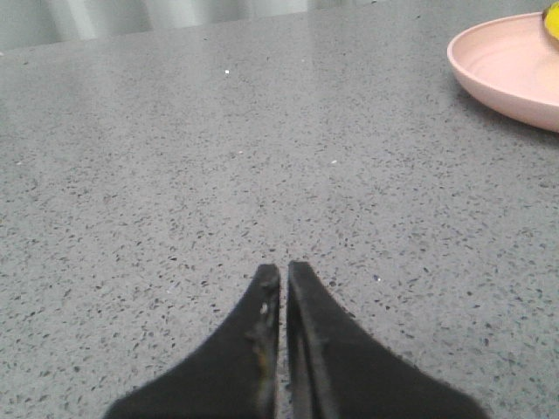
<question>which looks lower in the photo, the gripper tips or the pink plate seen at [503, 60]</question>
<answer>The gripper tips</answer>
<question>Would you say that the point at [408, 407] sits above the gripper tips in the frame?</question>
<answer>No</answer>
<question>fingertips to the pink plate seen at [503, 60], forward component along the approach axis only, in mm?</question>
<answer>Around 252 millimetres</answer>
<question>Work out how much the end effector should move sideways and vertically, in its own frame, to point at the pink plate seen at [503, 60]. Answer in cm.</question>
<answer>17.7 centimetres right, 4.9 centimetres up</answer>
